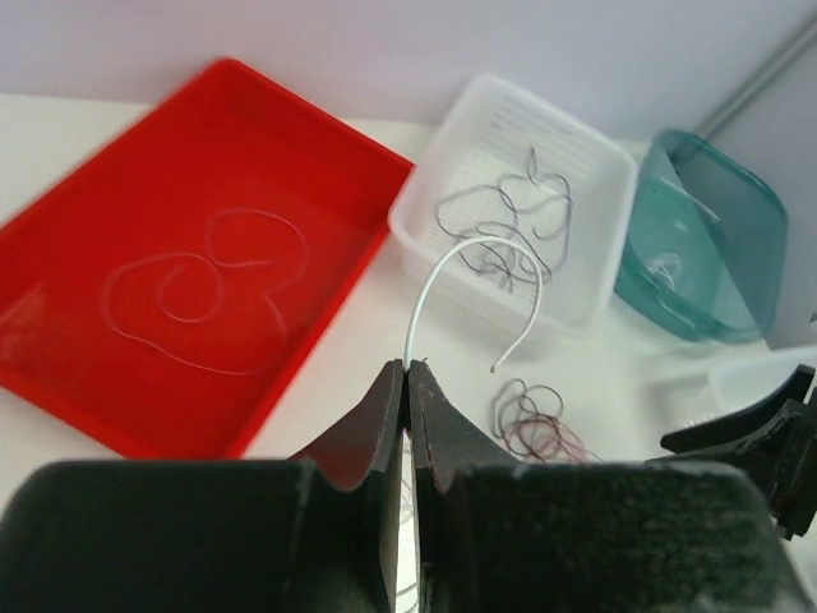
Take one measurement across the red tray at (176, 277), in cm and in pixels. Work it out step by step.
Real size ~ 28.5 cm
Edges: (64, 181), (314, 344)
Apparent size = sqrt((314 - 64)**2 + (344 - 181)**2) = 298 px
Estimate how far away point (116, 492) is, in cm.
3.3
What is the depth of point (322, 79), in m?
0.662
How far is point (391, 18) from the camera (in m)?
0.603
